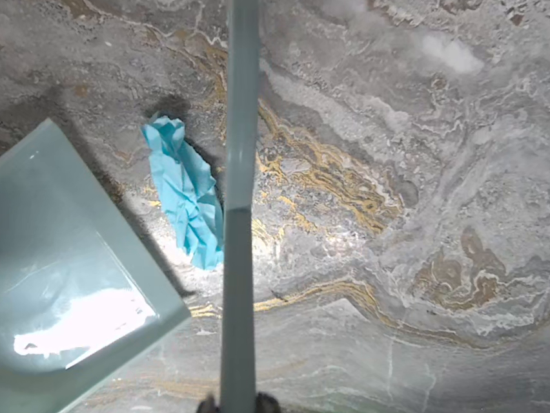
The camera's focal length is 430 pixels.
Please report the distance between the lens and pixel (305,279). Answer in inches. Answer: 10 inches
Figure out whether pixel (399,12) or pixel (440,397) is nearer the camera. Answer: pixel (399,12)
How far back from the lens is the pale blue dustpan located at (27,271)? Answer in inches. Answer: 10 inches
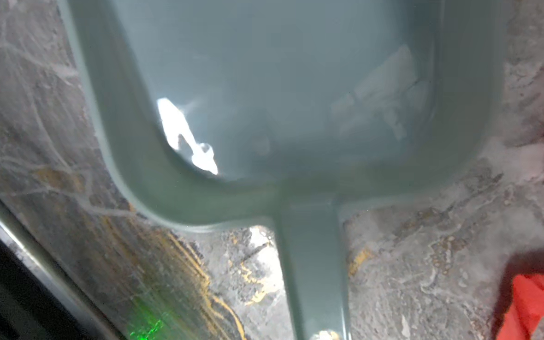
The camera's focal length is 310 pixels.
Please report the distance between the lens and pixel (355,256). Answer in inches. Answer: 5 inches
How far back from the lens is pixel (247,250)? Answer in inches. Answer: 5 inches
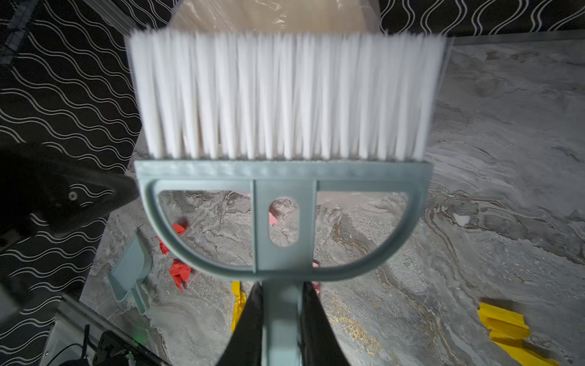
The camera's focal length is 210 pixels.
Please report the distance between the lens and the pale blue brush located at (285,177). Answer in inches. Answer: 3 inches
How far back from the lens is pixel (241,305)? Answer in inches. Answer: 16 inches
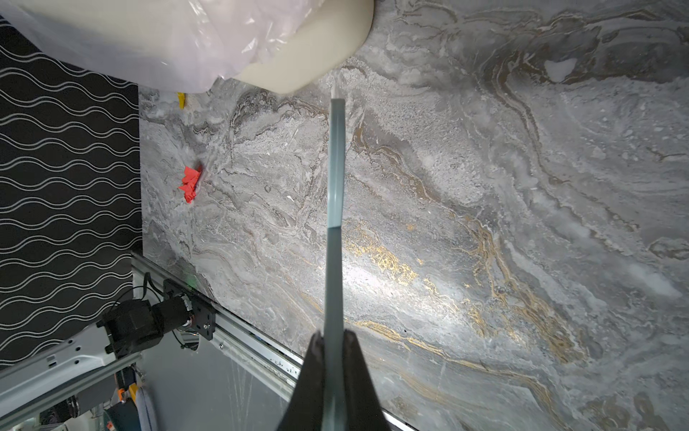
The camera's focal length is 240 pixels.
Please report the distance between the lens and pixel (348,260). Answer in inches. Answer: 13 inches
How far back from the lens is pixel (117,336)? Answer in inches. Answer: 17 inches
